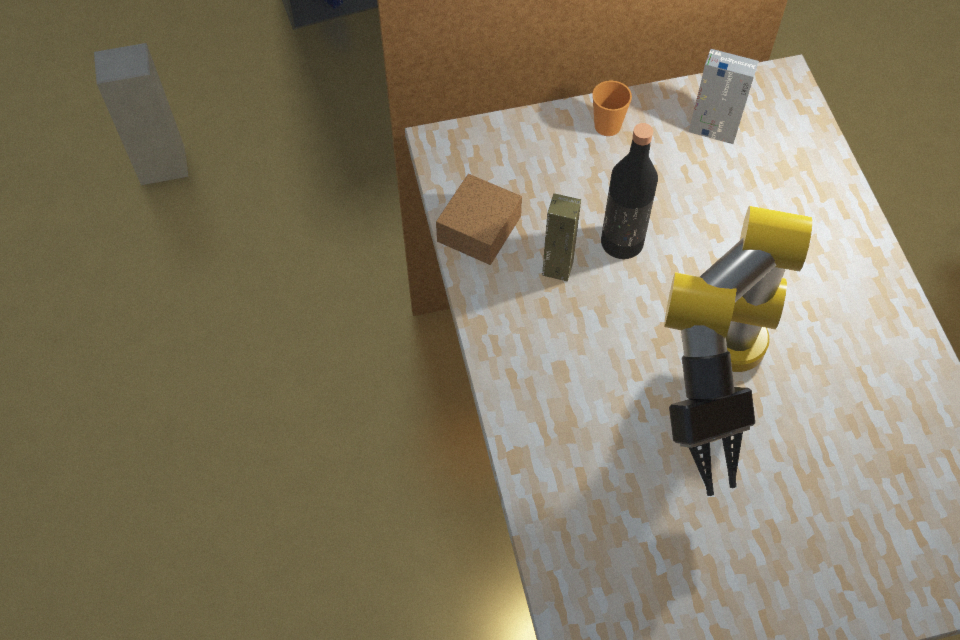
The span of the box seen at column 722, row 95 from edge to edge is 8 centimeters.
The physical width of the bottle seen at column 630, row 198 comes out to 7 centimeters.
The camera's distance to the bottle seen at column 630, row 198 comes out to 180 centimeters.
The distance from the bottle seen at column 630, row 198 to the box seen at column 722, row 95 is 33 centimeters.
